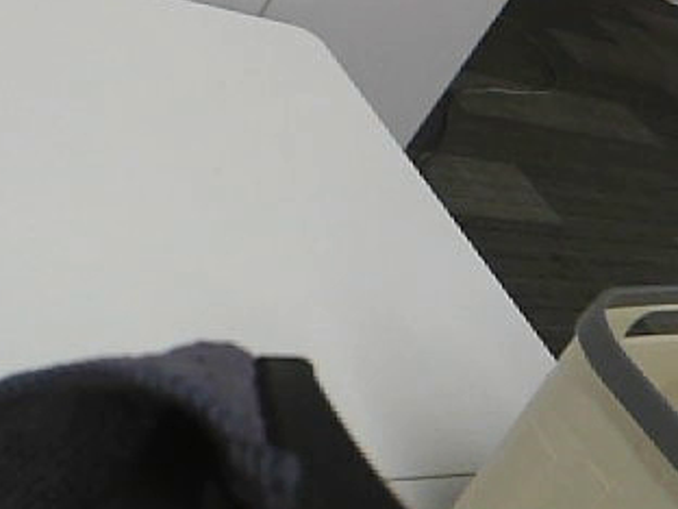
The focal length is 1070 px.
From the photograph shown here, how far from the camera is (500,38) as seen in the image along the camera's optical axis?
160.15 inches

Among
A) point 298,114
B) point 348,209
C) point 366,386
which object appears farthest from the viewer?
point 298,114

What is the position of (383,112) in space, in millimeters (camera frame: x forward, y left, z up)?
(1518, -63, 202)

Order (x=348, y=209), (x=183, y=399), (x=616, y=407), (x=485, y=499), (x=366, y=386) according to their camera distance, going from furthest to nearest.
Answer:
(x=348, y=209), (x=366, y=386), (x=485, y=499), (x=616, y=407), (x=183, y=399)

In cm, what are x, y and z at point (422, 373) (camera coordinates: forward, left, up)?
(82.0, -6.1, -8.7)

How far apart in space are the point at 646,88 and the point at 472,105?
51.22 inches

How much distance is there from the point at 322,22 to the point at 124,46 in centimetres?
40.4

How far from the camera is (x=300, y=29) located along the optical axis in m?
1.20

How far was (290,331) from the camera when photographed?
776 mm

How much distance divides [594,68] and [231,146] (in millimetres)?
3601

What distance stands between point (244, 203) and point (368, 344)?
15.8 cm

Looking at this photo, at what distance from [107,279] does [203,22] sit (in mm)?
455

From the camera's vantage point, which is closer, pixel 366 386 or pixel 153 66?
pixel 366 386

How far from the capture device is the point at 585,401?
0.55 m

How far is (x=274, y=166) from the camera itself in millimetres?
942

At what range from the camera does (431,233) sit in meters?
0.99

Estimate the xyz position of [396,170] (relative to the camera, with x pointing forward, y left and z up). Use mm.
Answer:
(1052, -56, 82)

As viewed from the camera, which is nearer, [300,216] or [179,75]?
[300,216]

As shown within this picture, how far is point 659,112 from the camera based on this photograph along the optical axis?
4263mm

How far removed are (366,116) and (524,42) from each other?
125.87 inches

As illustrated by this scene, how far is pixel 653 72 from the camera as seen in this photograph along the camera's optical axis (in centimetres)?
461.3

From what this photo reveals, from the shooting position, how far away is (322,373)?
2.489 feet

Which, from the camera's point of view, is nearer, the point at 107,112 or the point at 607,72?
the point at 107,112
